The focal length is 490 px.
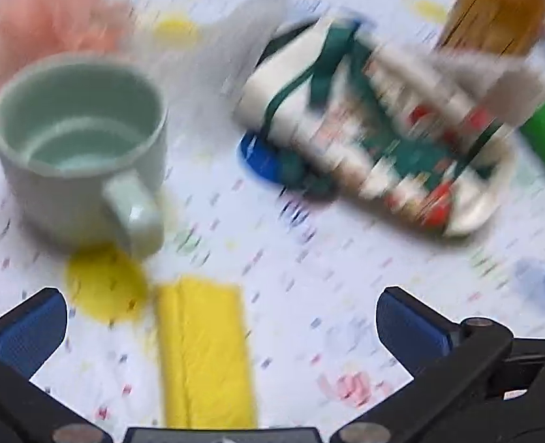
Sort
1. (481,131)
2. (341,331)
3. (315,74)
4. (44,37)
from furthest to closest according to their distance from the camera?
1. (315,74)
2. (481,131)
3. (44,37)
4. (341,331)

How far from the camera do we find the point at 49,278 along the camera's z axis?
237mm

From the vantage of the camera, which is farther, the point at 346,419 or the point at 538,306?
the point at 538,306

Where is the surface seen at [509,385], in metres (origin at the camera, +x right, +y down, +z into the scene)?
(0.044, 0.031, 0.080)

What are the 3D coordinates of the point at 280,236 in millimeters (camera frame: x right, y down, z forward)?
(5, 9, 280)

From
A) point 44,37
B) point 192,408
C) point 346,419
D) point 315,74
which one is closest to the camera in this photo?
point 192,408

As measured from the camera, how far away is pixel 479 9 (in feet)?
0.95

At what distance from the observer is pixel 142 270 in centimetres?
25.1

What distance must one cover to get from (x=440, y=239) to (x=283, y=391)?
14.6 cm

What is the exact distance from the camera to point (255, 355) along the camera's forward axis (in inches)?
9.17

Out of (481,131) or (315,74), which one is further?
(315,74)

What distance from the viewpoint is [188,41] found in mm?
384

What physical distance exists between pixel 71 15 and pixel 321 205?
199mm

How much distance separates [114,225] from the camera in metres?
0.21

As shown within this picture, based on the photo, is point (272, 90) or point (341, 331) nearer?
point (341, 331)

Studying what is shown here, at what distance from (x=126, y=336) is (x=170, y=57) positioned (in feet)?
0.76

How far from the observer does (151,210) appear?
0.20 metres

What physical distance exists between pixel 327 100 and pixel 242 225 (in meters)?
0.11

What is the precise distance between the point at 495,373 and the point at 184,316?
0.532 ft

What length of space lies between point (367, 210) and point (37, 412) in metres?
0.26

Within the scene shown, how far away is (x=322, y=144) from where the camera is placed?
29.0 centimetres

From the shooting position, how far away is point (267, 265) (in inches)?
10.48

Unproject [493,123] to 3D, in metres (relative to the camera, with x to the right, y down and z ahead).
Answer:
(0.146, -0.061, 0.293)
